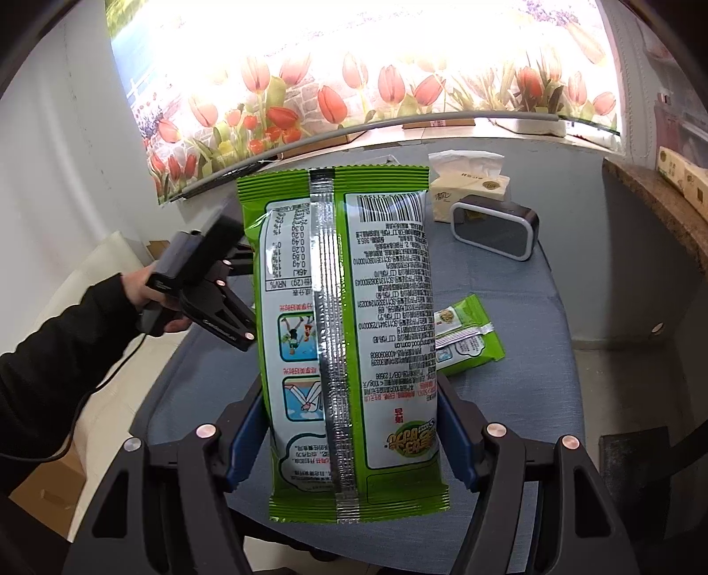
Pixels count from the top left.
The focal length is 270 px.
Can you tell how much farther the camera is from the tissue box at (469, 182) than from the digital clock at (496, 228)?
52 mm
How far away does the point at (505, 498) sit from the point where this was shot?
43 mm
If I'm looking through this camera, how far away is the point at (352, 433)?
88 mm
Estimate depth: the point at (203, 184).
711 mm
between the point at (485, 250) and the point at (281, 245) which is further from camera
the point at (485, 250)
